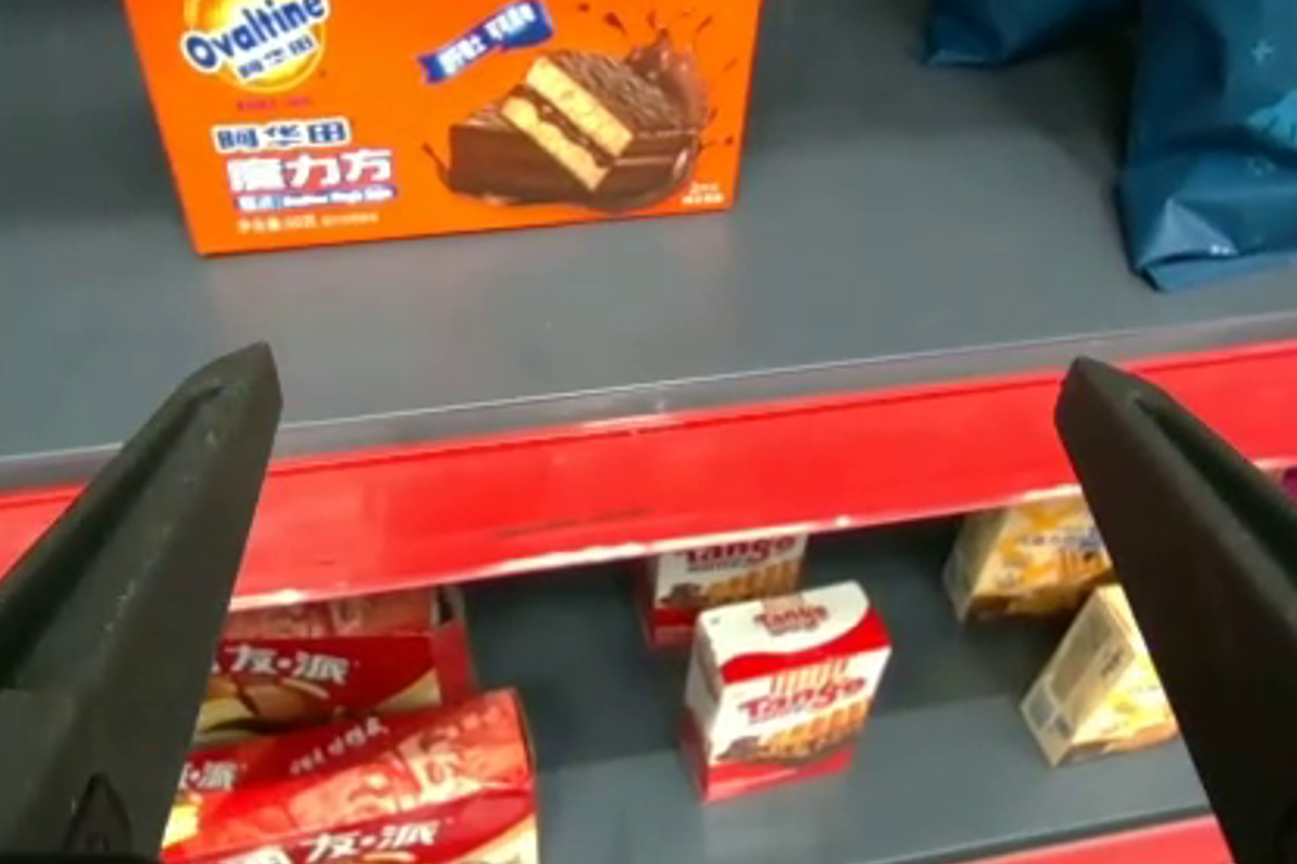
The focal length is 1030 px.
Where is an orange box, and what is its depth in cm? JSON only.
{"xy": [444, 42], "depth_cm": 30.0}
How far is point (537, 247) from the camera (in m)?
0.34
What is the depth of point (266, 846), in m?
0.51
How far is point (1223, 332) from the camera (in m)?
0.31
